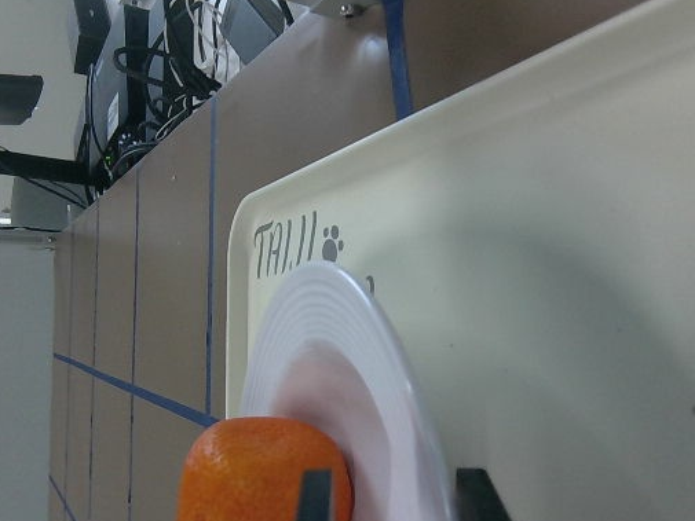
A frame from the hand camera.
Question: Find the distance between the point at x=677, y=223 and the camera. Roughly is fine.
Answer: Roughly 158 millimeters.

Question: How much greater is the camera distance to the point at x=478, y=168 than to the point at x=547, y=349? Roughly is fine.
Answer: Roughly 30 millimeters.

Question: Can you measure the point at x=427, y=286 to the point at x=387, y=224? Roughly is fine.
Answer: Roughly 38 millimeters.

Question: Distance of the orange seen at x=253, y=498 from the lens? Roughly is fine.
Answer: Roughly 204 millimeters.

